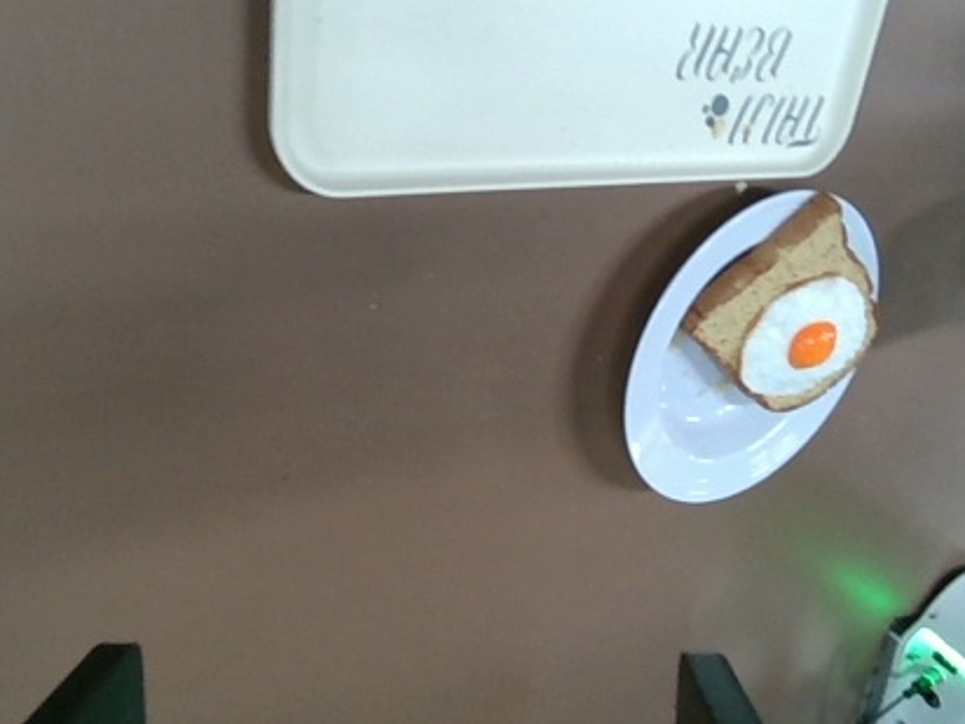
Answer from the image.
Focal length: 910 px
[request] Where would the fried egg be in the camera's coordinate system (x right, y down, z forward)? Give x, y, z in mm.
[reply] (217, -13, 582)
